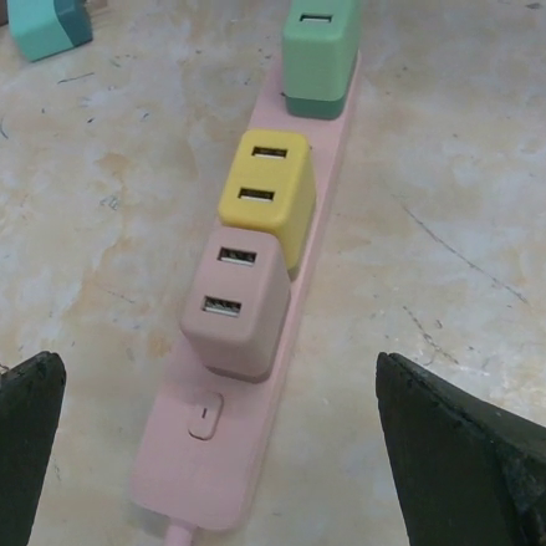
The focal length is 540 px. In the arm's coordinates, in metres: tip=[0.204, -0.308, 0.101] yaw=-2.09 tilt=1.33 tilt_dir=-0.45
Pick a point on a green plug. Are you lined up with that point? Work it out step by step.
Green plug: at (49, 24)
Where the gripper would land if it went straight down: (255, 413)
Offset right in the picture ≈ -0.119 m
Offset up in the picture ≈ 0.243 m
Picture right, in the arm's axes = (cos(yaw), sin(yaw)) = (cos(-2.09), sin(-2.09)) = (-0.496, -0.868)
Picture up, in the arm's axes = (-sin(yaw), cos(yaw)) = (0.868, -0.496)
Move = offset right × picture right + offset up × picture up = -0.119 × (-0.496, -0.868) + 0.243 × (0.868, -0.496) = (0.270, -0.017) m
Target = tip + move = (0.204, -0.308) + (0.270, -0.017) = (0.474, -0.325) m
Length of the move = √(0.270² + (-0.017)²) = 0.271 m
Lined up (within 0.02 m)? 0.271 ≥ 0.02, so no
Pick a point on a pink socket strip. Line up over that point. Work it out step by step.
Pink socket strip: at (195, 473)
Where the gripper would land if it went straight down: (255, 413)
Offset right in the picture ≈ -0.023 m
Offset up in the picture ≈ -0.020 m
Picture right, in the arm's axes = (cos(yaw), sin(yaw)) = (cos(-2.09), sin(-2.09)) = (-0.496, -0.868)
Picture up, in the arm's axes = (-sin(yaw), cos(yaw)) = (0.868, -0.496)
Move = offset right × picture right + offset up × picture up = -0.023 × (-0.496, -0.868) + (-0.020) × (0.868, -0.496) = (-0.006, 0.030) m
Target = tip + move = (0.204, -0.308) + (-0.006, 0.030) = (0.198, -0.278) m
Length of the move = √((-0.006)² + 0.030²) = 0.031 m
Lined up already (within 0.02 m)? 0.031 ≥ 0.02, so no
